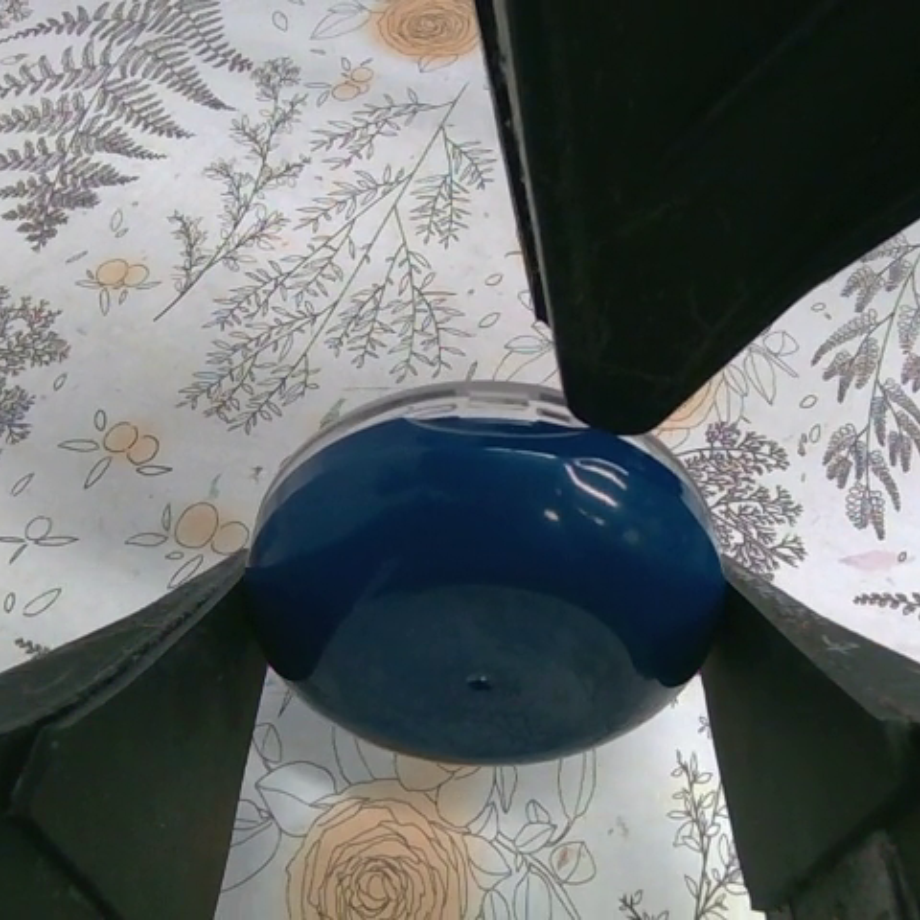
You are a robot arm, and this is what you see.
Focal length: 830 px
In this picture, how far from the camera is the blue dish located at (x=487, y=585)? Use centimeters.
About 10.7 centimeters.

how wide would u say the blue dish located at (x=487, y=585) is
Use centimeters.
6.6 centimeters

